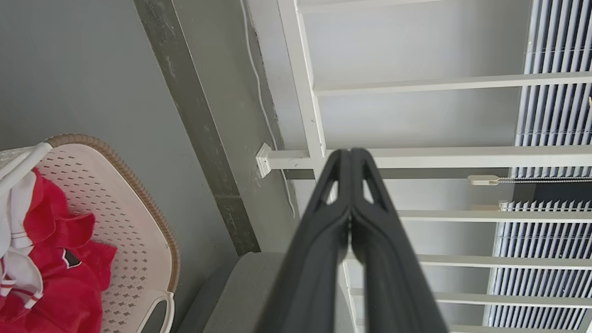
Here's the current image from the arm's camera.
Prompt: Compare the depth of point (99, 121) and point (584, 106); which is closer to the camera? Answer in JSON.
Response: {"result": "point (99, 121)"}

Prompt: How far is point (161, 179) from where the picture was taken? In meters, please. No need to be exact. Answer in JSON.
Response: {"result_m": 0.71}

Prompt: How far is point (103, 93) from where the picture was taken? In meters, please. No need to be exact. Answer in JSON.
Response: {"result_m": 0.58}

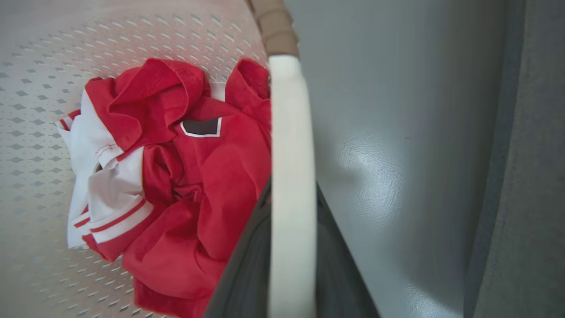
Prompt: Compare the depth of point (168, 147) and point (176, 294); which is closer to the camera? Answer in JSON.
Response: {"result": "point (176, 294)"}

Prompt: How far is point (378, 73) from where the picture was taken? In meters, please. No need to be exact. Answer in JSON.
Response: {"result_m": 0.20}

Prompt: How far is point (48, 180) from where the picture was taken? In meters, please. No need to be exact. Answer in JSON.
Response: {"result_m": 0.22}

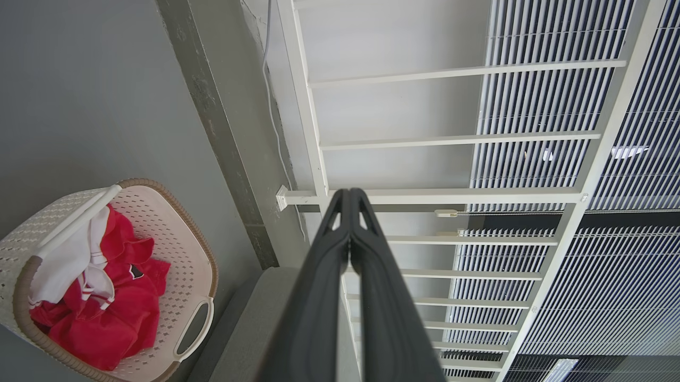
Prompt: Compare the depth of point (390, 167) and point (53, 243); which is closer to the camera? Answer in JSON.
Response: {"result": "point (53, 243)"}

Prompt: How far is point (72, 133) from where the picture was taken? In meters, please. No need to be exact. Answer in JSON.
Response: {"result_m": 0.38}

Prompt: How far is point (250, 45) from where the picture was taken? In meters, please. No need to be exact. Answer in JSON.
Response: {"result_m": 0.79}

